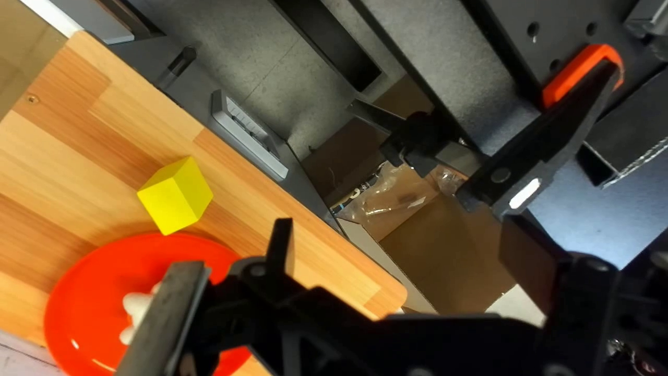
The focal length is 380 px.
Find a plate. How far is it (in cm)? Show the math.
Location: (94, 282)
Opposite edges: (52, 355), (191, 235)
Apparent size = √((191 − 52)² + (355 − 235)²) = 184 px
True size ≈ 15.4 cm
Depth = focal length × true size / apparent size = 380 × 15.4 / 184 = 31.8 cm
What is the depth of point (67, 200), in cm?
30.4
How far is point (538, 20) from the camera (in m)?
0.191
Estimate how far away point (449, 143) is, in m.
0.237
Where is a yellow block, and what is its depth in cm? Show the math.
Location: (175, 196)
Opposite edges: (147, 212), (206, 180)
Apparent size = √((206 − 147)² + (212 − 180)²) = 67 px
True size ≈ 5.2 cm
Depth = focal length × true size / apparent size = 380 × 5.2 / 67 = 29.5 cm
